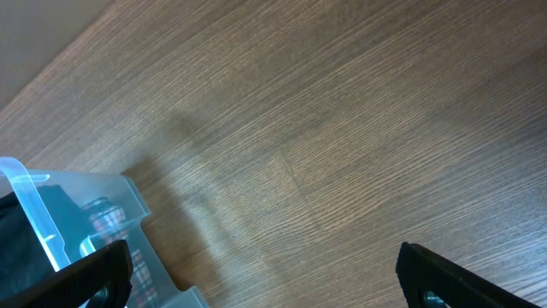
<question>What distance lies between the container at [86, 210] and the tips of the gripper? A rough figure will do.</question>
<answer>That's about 11 inches.</answer>
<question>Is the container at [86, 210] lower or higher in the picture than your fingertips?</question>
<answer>In the picture, the container at [86, 210] appears higher than the fingertips.</answer>
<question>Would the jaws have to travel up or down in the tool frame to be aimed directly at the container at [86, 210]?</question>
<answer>It's down in the gripper's frame.</answer>
